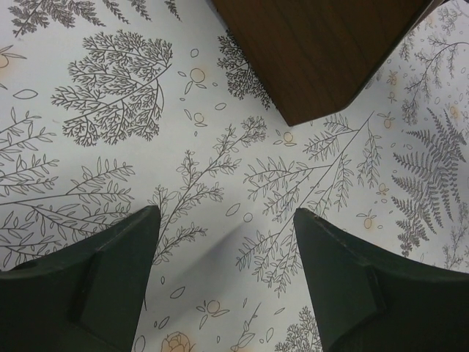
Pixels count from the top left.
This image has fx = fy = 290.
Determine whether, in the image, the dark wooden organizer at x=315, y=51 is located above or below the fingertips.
The dark wooden organizer at x=315, y=51 appears above the fingertips in the image.

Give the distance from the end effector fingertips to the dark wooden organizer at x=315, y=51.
About 95 millimetres from the dark wooden organizer.

